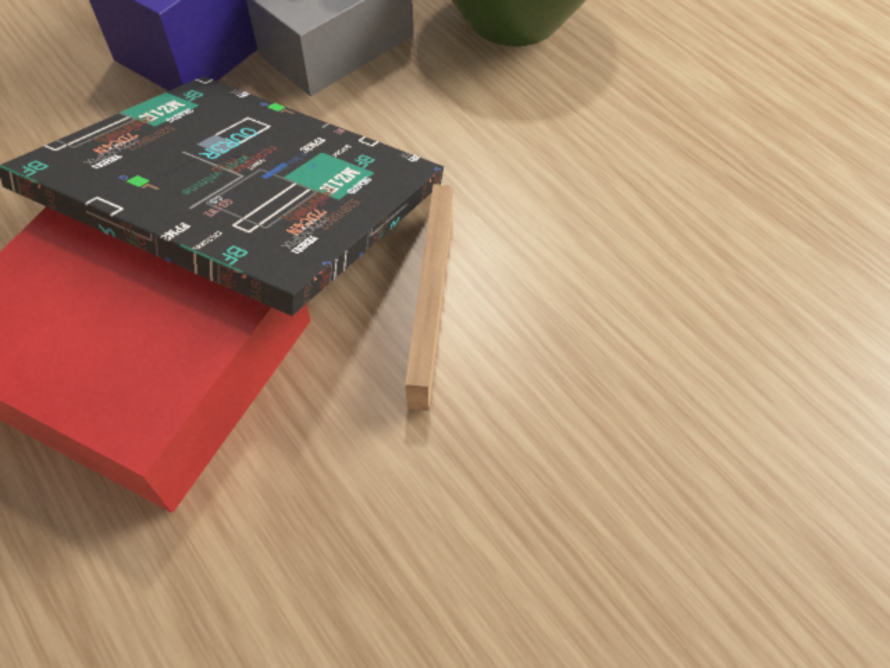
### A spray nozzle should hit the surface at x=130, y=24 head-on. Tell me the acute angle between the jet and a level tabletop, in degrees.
0°

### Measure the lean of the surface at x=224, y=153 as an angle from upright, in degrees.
70°

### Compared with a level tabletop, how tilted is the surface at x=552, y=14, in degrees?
60°

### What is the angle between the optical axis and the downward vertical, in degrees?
33°

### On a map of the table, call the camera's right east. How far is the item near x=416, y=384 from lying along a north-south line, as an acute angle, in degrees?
5°

